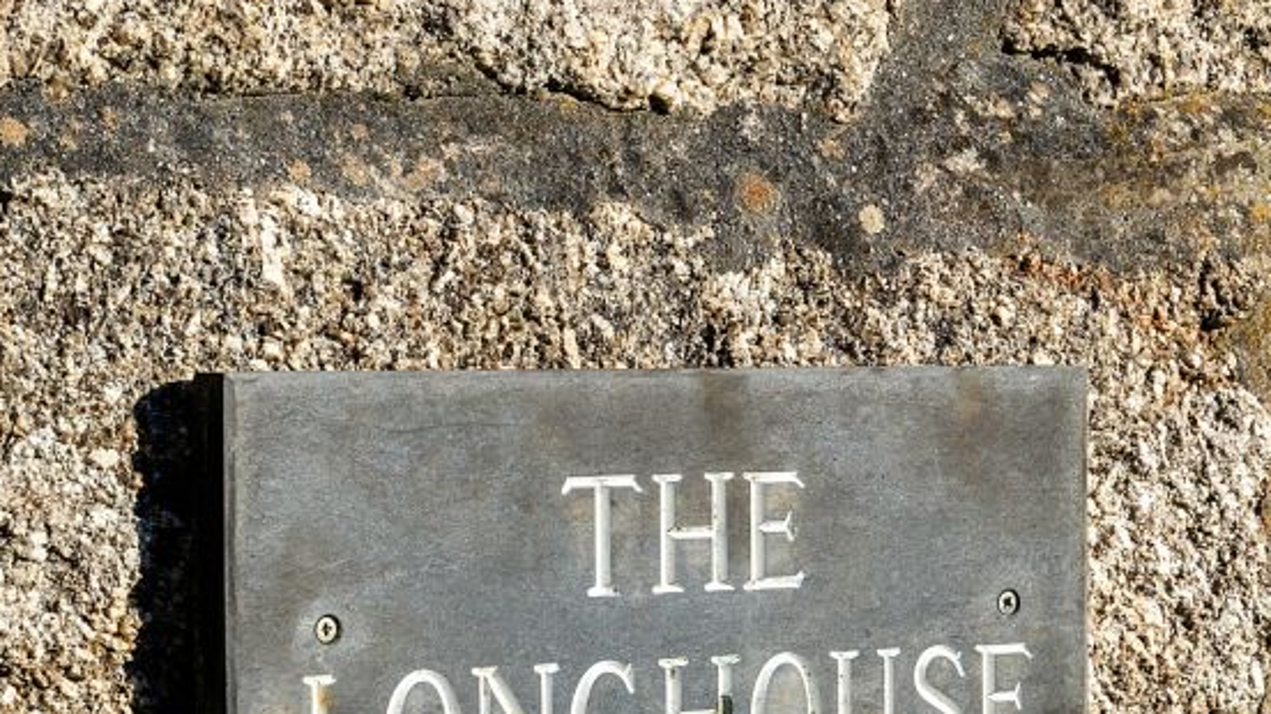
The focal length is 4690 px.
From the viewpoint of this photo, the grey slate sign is 1.58m away.
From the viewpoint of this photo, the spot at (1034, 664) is 1.67m away.
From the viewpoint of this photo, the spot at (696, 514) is 1.60m away.
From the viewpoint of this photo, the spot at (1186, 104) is 1.74m away.
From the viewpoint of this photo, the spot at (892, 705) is 1.64m away.
